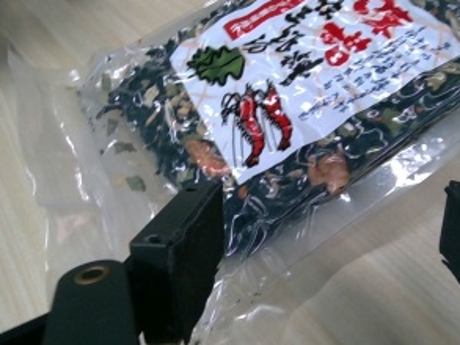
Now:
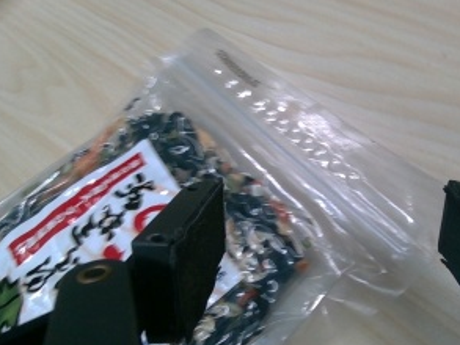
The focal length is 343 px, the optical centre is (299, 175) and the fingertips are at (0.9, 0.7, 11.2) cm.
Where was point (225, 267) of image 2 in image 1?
[449, 42]
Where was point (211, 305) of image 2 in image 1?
[441, 62]
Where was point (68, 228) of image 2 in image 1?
[281, 15]
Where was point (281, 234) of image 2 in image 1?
out of view
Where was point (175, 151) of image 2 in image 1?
out of view
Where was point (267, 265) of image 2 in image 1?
out of view
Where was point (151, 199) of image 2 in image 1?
out of view
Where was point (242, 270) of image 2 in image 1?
out of view
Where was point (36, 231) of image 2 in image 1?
[250, 16]
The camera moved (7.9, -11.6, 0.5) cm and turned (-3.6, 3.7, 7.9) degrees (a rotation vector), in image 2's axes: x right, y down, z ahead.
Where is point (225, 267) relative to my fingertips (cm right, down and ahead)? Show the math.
Same point in image 1: (449, 42)
Lens distortion: small
Without the rotation = (449, 42) rotated by (3.6, -3.7, -7.9) degrees = (406, 2)
Parallax in y = 2 - 267 = -265 px
Pixels from centre = 2 - 175 = -173 px
Depth = (focal length * move down - pixels from centre * move ahead) / parallax = (343 * (-11.6) - (-173) * 0.5) / (-265) = (-3978.8 - (-86.5)) / (-265) = -3892.3 / (-265) = 14.7 cm
Right of the camera = (x - centre x) * depth / focal length = (225 - 299) * 14.7 / 343 = -3.2 cm
Down from the camera = (y - centre y) * depth / focal length = (267 - 175) * 14.7 / 343 = 3.9 cm
Offset = (right, down, depth) - fingertips = (-3.2, 3.9, 14.7) - (0.9, 0.7, 11.2) = (-4.1, 3.2, 3.5) cm
If I closed now, would that point be between the fingertips? no
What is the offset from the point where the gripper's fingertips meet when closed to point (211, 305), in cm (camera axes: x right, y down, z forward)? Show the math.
Same point in image 1: (441, 62)
Lens distortion: small
Without the rotation = (441, 62) rotated by (3.6, -3.7, -7.9) degrees = (401, 23)
Parallax in y = 23 - 305 = -282 px
Pixels from centre = 23 - 175 = -152 px
Depth = (focal length * move down - pixels from centre * move ahead) / parallax = (343 * (-11.6) - (-152) * 0.5) / (-282) = (-3978.8 - (-76)) / (-282) = -3902.8 / (-282) = 13.8 cm
Right of the camera = (x - centre x) * depth / focal length = (211 - 299) * 13.8 / 343 = -3.5 cm
Down from the camera = (y - centre y) * depth / focal length = (305 - 175) * 13.8 / 343 = 5.2 cm
Offset = (right, down, depth) - fingertips = (-3.5, 5.2, 13.8) - (0.9, 0.7, 11.2) = (-4.4, 4.5, 2.6) cm
If I closed now, would that point be between the fingertips? no
